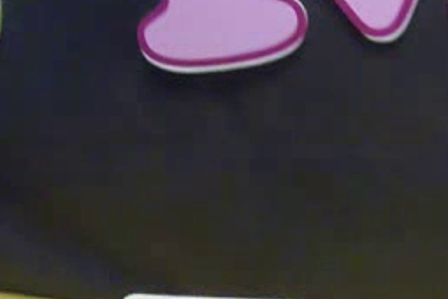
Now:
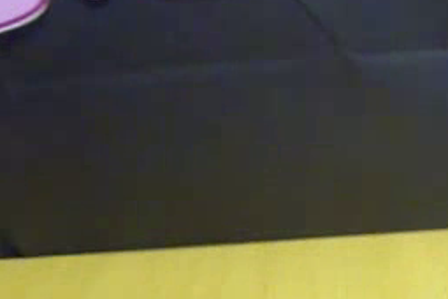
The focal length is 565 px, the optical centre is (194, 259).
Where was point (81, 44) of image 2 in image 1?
[341, 103]
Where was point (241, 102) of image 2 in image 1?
out of view
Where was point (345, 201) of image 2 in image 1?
out of view
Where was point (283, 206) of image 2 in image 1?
out of view
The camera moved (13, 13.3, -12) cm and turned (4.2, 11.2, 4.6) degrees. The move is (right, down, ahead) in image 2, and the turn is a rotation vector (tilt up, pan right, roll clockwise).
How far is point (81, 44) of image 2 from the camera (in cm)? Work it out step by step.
Match in image 1: (341, 103)
Lens distortion: too large to triangulate
Estimated depth: about 49.7 cm
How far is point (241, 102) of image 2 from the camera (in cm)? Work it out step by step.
Match in image 1: out of view, so can't triangulate
Estimated depth: about 51.8 cm
